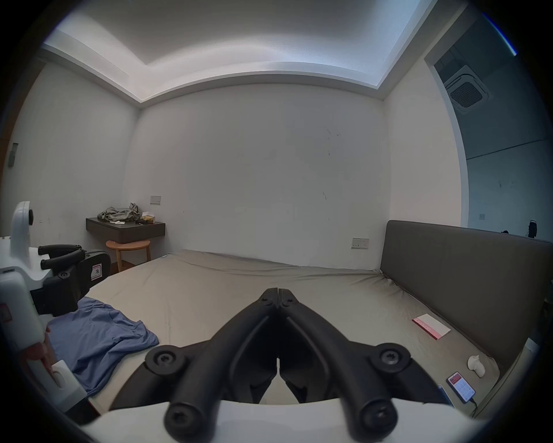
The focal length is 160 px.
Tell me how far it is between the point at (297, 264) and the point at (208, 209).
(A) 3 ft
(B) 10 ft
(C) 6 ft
A

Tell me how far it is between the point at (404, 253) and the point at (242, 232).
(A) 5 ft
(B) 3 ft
A

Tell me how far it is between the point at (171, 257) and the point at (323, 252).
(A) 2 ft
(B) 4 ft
B

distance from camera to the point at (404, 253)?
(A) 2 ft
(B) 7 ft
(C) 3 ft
C

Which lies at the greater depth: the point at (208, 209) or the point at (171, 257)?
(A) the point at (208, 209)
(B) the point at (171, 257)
A

